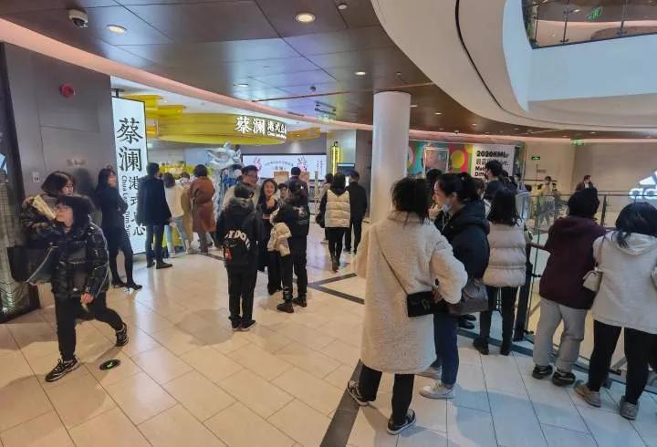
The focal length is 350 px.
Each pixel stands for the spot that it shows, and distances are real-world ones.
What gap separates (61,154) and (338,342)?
3.73 m

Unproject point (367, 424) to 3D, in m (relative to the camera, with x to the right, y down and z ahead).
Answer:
(0.24, 1.25, 2.16)

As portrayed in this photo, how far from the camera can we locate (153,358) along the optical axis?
288cm

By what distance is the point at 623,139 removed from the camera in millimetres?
13398

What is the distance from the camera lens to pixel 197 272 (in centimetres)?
522

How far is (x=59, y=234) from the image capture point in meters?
2.49

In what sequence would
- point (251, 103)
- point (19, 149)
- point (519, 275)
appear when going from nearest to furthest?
point (519, 275) < point (19, 149) < point (251, 103)

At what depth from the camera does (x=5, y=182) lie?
11.4 ft

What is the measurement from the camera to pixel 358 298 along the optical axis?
427 centimetres

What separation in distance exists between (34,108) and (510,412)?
16.8 ft

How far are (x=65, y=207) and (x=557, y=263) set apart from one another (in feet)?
11.5

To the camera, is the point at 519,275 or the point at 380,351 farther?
the point at 519,275

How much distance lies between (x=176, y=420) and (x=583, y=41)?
729 cm

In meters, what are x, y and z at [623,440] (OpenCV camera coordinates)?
(1.75, 1.29, 2.06)

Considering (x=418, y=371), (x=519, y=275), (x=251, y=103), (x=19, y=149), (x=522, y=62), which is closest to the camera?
(x=418, y=371)

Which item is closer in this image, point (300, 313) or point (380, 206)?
point (300, 313)

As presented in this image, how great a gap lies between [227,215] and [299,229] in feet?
2.90

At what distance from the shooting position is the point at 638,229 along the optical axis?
207 centimetres

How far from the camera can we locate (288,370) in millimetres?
2732

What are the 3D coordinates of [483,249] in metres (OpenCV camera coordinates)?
(0.94, 0.16, 2.11)

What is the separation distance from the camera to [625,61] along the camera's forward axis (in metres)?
5.38

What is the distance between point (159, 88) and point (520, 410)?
22.0ft
